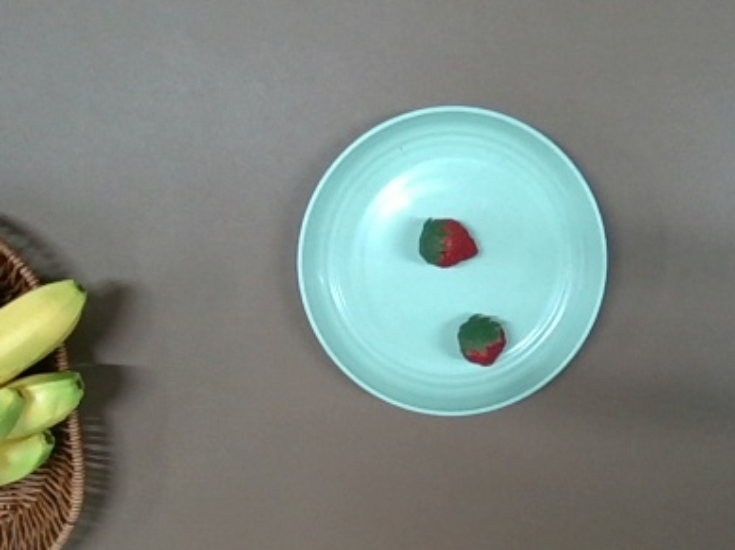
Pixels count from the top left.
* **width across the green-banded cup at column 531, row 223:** No green-banded cup visible
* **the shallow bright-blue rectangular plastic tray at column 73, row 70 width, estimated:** No shallow bright-blue rectangular plastic tray visible
